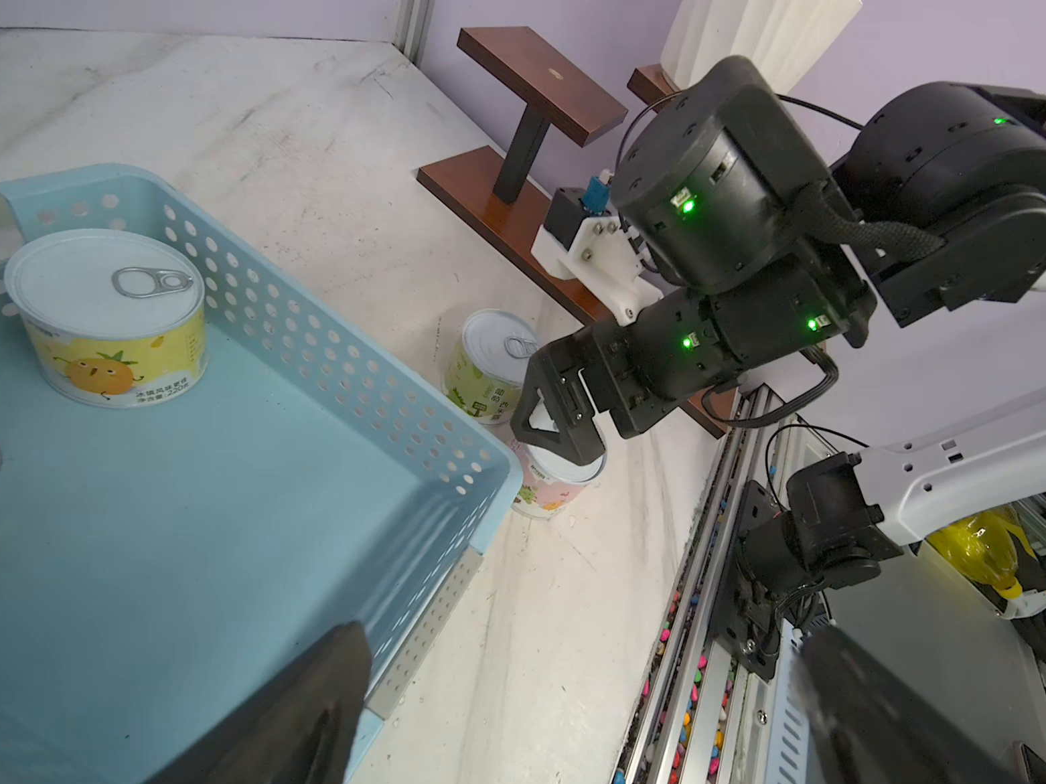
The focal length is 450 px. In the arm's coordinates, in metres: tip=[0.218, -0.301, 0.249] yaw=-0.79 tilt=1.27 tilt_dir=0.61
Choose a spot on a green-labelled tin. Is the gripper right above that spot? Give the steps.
Green-labelled tin: at (491, 367)
Spot straight below the gripper: (380, 770)
Error right in the image ≈ 0.001 m
Error up in the image ≈ 0.233 m
Image right, in the arm's axes = (cos(yaw), sin(yaw)) = (cos(-0.79), sin(-0.79)) = (0.704, -0.710)
Image up, in the arm's axes = (-sin(yaw), cos(yaw)) = (0.710, 0.704)
Move = error right × image right + error up × image up = 0.001 × (0.704, -0.710) + 0.233 × (0.710, 0.704) = (0.166, 0.163) m
Goal = tip + move = (0.218, -0.301) + (0.166, 0.163) = (0.384, -0.138) m
Length of the move = √(0.166² + 0.163²) = 0.233 m
Lined up (within 0.02 m)? 0.233 ≥ 0.02, so no
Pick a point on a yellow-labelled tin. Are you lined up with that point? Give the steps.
Yellow-labelled tin: at (105, 312)
Spot straight below the gripper: (380, 770)
Error right in the image ≈ -0.203 m
Error up in the image ≈ 0.163 m
Image right, in the arm's axes = (cos(yaw), sin(yaw)) = (cos(-0.79), sin(-0.79)) = (0.704, -0.710)
Image up, in the arm's axes = (-sin(yaw), cos(yaw)) = (0.710, 0.704)
Move = error right × image right + error up × image up = -0.203 × (0.704, -0.710) + 0.163 × (0.710, 0.704) = (-0.027, 0.259) m
Goal = tip + move = (0.218, -0.301) + (-0.027, 0.259) = (0.191, -0.042) m
Length of the move = √((-0.027)² + 0.259²) = 0.260 m
Lined up (within 0.02 m)? 0.260 ≥ 0.02, so no
